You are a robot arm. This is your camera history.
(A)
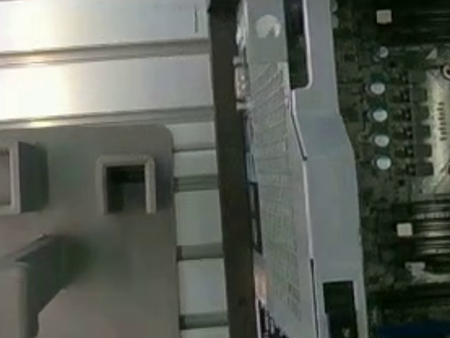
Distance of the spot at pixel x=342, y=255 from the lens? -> 208 millimeters
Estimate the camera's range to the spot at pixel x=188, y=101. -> 373 millimeters
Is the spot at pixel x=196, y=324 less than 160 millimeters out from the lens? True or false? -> false
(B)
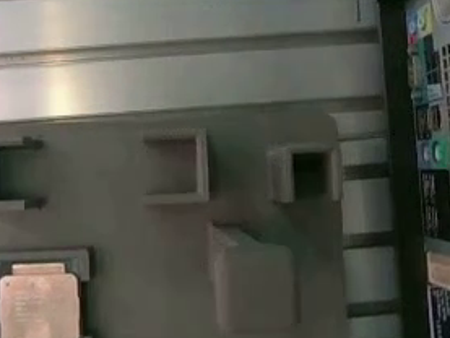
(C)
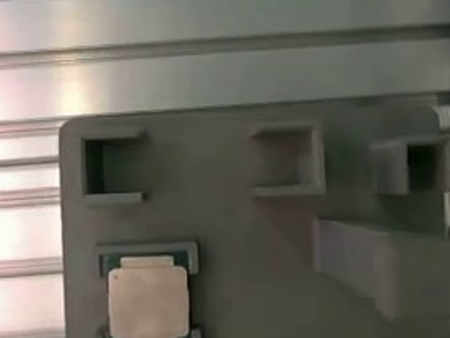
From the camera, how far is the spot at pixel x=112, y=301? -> 344 millimeters
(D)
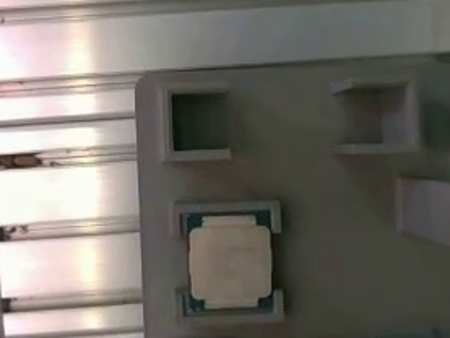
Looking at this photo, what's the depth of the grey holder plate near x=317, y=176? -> 356 millimeters
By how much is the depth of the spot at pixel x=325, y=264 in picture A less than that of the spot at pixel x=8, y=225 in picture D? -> 141 millimeters
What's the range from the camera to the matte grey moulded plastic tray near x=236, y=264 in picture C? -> 364 millimeters
